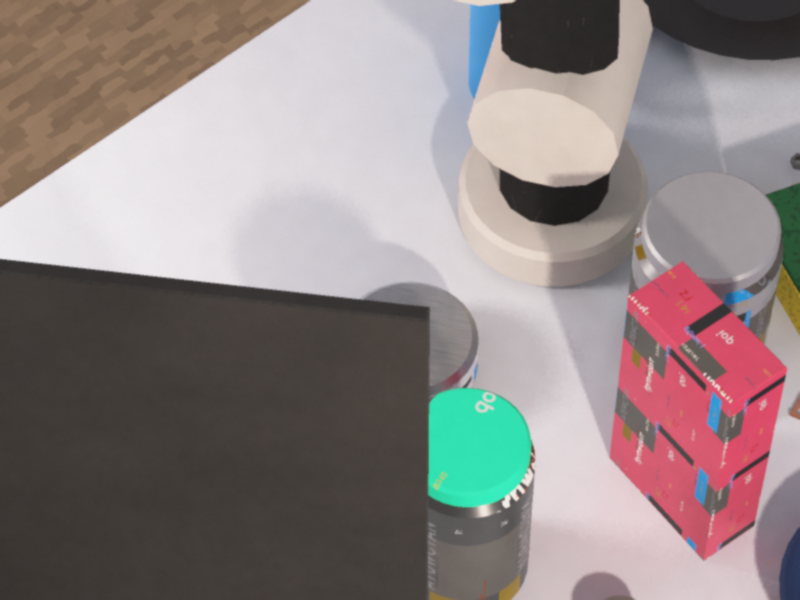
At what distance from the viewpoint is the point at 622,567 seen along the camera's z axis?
160.6 cm

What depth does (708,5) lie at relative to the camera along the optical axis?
183.9cm

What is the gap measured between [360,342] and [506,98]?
0.426 m

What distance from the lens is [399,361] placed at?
3.923ft

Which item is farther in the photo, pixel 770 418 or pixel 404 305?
pixel 770 418

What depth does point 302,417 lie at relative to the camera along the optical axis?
1.246m

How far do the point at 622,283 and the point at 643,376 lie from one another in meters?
0.185

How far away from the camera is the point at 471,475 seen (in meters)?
1.476

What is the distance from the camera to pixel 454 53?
182.2 centimetres

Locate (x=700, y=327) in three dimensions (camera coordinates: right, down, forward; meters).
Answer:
(0.164, 0.015, 1.489)

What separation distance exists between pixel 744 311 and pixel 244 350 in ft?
1.559

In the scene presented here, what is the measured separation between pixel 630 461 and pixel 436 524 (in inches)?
6.77

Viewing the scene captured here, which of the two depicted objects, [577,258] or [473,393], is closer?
[473,393]

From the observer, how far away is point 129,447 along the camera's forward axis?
1.291 meters

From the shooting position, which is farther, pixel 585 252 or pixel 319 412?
pixel 585 252

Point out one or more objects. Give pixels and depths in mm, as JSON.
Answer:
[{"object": "jar", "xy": [478, 496], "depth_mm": 1471}]

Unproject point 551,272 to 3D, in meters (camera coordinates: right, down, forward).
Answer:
(0.094, -0.017, 1.700)

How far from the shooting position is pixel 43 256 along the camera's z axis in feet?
5.682
